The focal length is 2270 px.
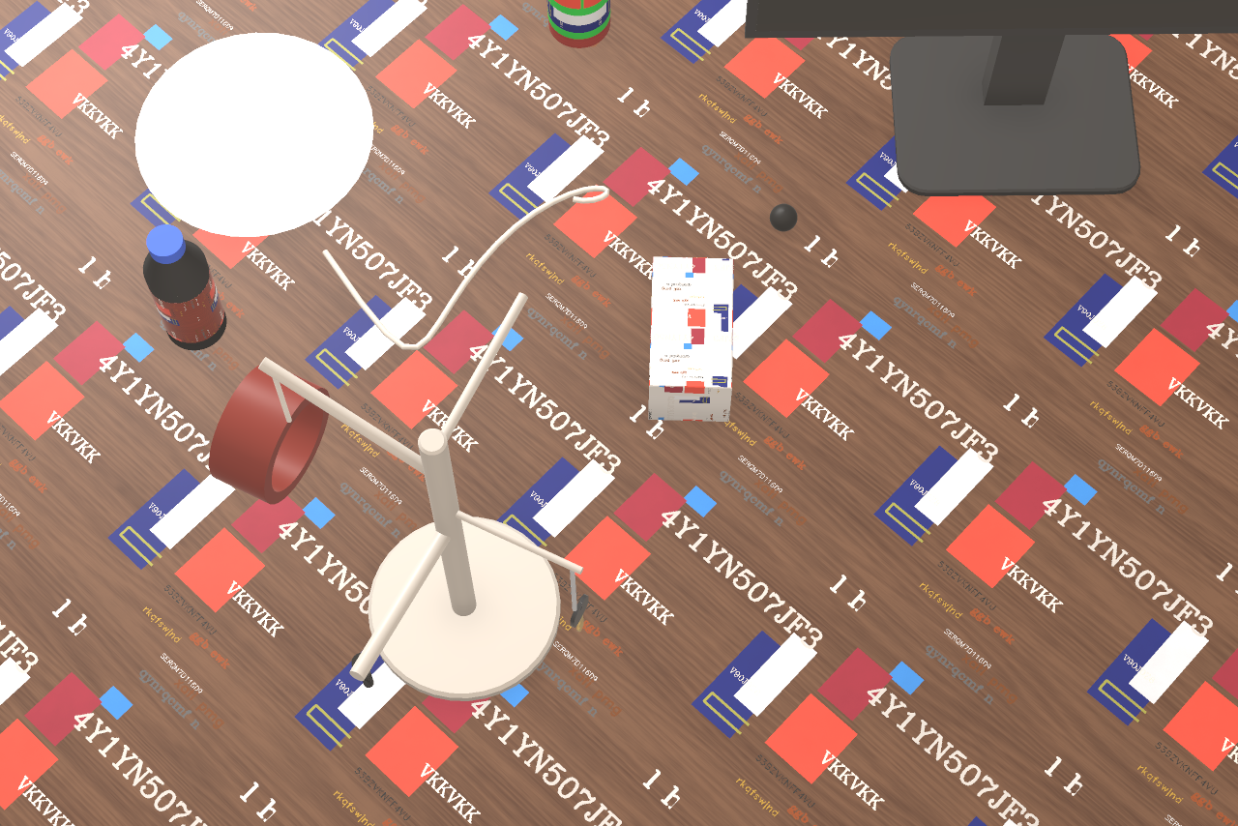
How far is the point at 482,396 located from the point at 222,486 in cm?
23.5

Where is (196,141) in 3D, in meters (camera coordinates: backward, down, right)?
(-2.074, -0.248, -0.386)

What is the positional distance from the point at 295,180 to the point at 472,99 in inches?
7.13

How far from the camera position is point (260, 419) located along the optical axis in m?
1.68

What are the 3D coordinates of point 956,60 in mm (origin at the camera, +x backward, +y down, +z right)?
(-2101, -326, 312)

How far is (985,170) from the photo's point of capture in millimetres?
2052

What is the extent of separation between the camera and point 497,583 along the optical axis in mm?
1884

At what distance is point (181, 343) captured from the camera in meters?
1.98

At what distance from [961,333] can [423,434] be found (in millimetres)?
613

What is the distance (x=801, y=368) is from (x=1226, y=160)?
0.45 meters

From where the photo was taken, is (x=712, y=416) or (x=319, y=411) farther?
(x=712, y=416)

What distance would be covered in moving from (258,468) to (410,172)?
1.536ft

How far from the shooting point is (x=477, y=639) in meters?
1.86

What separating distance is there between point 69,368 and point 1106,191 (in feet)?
3.07

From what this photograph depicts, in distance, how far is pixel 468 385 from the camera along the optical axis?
160.7 centimetres

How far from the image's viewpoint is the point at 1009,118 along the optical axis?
6.806 ft

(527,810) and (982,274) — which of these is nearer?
(527,810)

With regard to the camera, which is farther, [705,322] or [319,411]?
[705,322]

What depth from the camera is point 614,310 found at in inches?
78.93

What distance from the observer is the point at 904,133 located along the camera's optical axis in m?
2.07

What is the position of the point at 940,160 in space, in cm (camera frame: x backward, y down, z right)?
(-205.6, -22.9, 29.1)
